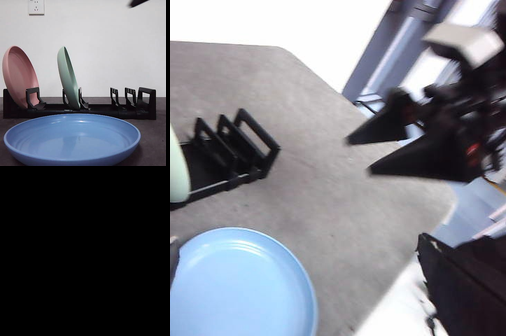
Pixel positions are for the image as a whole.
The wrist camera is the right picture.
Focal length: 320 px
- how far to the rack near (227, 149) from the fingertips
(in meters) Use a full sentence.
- Right now, the rack near (227, 149) is 0.418 meters from the gripper tips.
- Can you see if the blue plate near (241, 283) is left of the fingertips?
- yep
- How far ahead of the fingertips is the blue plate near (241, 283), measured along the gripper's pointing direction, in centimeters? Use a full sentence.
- The forward offset of the blue plate near (241, 283) from the gripper's fingertips along the approach axis is 24.6 centimeters.
